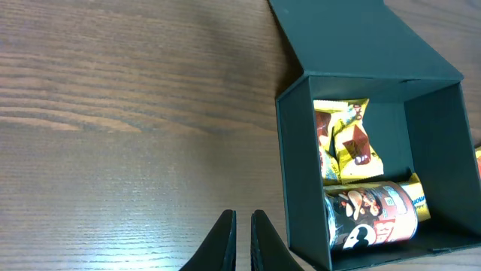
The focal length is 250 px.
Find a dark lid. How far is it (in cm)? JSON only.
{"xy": [351, 40], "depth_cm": 28.7}
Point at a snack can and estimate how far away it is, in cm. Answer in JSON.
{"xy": [371, 210], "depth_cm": 23.4}
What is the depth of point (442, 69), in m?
0.283
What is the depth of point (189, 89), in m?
0.288
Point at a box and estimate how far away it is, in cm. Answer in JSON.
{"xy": [366, 59], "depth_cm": 26.7}
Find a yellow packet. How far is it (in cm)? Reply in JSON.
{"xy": [411, 185], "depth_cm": 30.1}
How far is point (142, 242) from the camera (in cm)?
24.9
